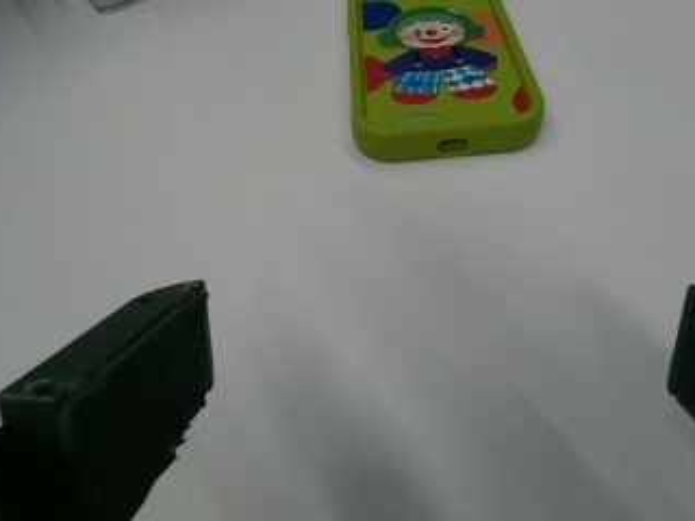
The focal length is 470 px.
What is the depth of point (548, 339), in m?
0.138
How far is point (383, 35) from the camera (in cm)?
21.8
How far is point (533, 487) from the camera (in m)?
0.117
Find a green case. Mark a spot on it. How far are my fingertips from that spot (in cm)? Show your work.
Where the fingertips would meet: pixel (430, 296), depth ≈ 11.2 cm
Green case: pixel (446, 92), depth ≈ 19.0 cm
Ahead = object depth − fingertip depth = 19.0 − 11.2 = 7.8 cm
Right of the fingertips ≈ 1.3 cm
Down from the fingertips ≈ -7.7 cm
Distance = √(ahead² + right² + down²) = √(7.8² + 1.3² + (-7.7)²) = 11.0 cm
